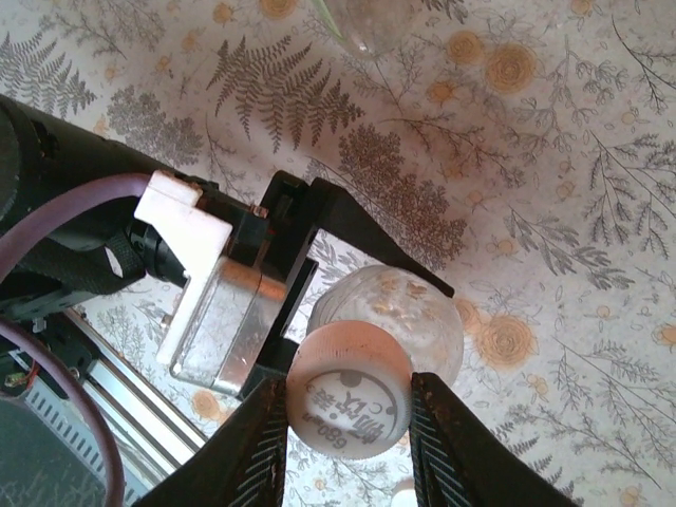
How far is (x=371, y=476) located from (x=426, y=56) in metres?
0.37

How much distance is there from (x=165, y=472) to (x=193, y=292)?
0.38 meters

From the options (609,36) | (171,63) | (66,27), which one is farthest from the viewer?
(66,27)

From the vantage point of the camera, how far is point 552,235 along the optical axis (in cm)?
32.5

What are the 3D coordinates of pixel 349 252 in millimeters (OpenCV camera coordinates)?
(8, -4, 368)

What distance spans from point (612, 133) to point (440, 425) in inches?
13.13

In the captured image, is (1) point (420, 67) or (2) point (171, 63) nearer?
(1) point (420, 67)

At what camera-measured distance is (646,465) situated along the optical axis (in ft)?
1.04

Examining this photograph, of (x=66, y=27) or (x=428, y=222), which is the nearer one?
(x=428, y=222)

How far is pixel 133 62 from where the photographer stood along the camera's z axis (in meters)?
0.41

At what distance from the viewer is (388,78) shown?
351 mm

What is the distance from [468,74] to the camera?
0.34m

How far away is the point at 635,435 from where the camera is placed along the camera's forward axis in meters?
0.32

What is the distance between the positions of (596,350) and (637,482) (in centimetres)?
10.7

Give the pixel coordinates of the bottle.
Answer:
[413,314]

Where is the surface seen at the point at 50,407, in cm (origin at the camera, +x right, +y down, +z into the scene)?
(-32.5, 16.8, 45.7)

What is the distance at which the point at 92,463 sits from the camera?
0.45 metres

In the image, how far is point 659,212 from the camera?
30.6 cm
